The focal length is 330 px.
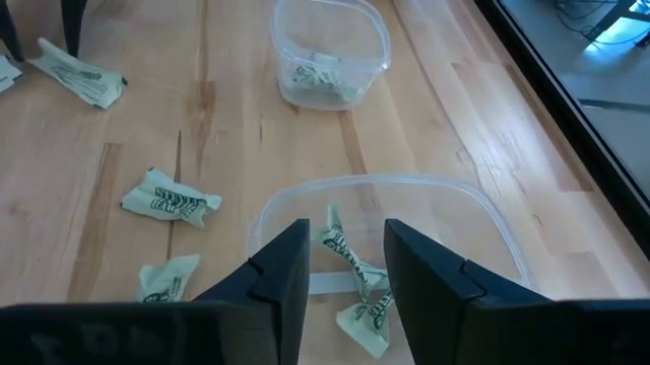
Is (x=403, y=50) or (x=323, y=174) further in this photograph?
(x=403, y=50)

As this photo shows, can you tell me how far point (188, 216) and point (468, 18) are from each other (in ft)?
1.384

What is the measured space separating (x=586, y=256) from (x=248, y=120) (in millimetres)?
278

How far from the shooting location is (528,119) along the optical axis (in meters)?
0.333

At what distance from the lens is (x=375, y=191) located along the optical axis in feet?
0.785

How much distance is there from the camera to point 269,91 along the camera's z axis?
26.9 centimetres

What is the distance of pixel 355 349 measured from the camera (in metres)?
0.177

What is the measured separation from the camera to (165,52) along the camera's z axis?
0.869 feet

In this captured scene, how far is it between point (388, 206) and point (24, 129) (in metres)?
0.237

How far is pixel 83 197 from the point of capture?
188mm

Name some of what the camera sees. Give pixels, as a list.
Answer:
- clear tub [477, 225]

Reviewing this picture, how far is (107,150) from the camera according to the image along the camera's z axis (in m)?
0.207

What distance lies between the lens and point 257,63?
0.284m

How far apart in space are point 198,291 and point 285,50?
0.530ft

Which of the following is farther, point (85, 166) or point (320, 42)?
point (320, 42)

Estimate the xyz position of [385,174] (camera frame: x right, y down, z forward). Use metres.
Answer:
(0.047, -0.004, 0.250)

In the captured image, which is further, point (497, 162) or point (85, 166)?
point (497, 162)

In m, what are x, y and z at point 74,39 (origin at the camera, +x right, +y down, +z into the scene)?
(-0.172, -0.098, 0.228)
